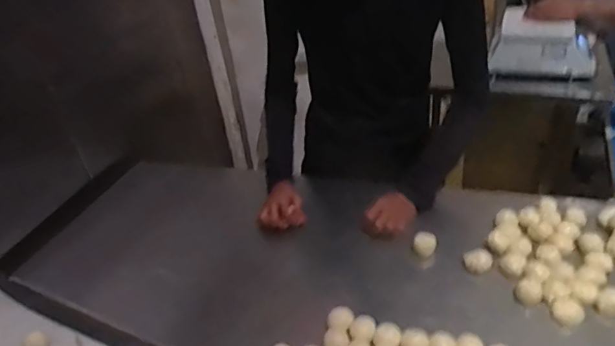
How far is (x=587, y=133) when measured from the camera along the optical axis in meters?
1.750

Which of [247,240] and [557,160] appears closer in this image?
[247,240]

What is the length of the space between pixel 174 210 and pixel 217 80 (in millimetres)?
749

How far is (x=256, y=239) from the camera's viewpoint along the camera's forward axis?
3.577 feet

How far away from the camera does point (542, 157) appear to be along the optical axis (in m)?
1.831

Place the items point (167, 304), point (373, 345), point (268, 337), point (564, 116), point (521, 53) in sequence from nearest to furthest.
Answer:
point (373, 345) → point (268, 337) → point (167, 304) → point (521, 53) → point (564, 116)

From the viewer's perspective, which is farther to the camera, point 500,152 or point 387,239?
point 500,152

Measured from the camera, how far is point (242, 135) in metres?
2.093

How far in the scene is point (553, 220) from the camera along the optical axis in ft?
3.082

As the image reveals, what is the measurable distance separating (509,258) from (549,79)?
2.238 feet

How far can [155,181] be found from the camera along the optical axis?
1.360 m

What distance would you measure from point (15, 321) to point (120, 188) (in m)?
0.484

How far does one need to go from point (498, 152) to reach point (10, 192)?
1614 millimetres

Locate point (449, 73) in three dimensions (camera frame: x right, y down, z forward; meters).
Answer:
(0.307, -0.215, 1.049)

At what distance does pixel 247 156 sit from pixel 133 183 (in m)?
0.889

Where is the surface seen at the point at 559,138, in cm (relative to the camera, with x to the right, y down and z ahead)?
(92.0, -12.6, 177.2)

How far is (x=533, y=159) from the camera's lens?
1843 mm

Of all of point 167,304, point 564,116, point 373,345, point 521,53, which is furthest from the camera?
point 564,116

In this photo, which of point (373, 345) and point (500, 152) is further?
point (500, 152)

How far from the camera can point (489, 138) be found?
1824 millimetres

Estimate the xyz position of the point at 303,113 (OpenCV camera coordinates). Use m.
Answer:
(-0.009, -0.147, 1.191)

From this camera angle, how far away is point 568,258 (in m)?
0.873

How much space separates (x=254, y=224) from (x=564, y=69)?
36.22 inches
